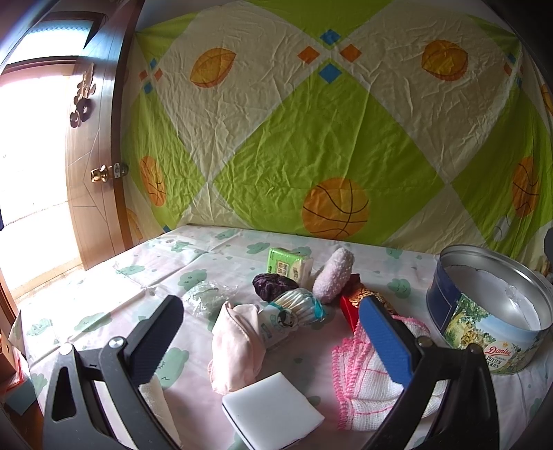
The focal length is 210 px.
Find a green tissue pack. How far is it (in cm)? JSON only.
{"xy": [289, 265], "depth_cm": 30.5}
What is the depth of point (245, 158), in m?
0.461
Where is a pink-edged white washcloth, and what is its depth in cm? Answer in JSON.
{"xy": [366, 381], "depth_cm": 13.0}
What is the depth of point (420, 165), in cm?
32.8
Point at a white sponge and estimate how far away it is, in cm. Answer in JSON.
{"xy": [273, 412], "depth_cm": 11.0}
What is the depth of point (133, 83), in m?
0.494
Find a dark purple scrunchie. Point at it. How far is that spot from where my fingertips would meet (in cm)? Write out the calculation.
Where the fingertips would meet: at (270, 291), depth ≈ 13.1 cm
Dark purple scrunchie: at (273, 286), depth ≈ 26.4 cm
Forward = object depth - fingertip depth = 26.4 - 13.1 = 13.3 cm
Right of the fingertips ≈ 0.4 cm
Down from the fingertips ≈ 2.8 cm
Straight-line distance = √(forward² + right² + down²) = √(13.3² + 0.4² + 2.8²) = 13.6 cm
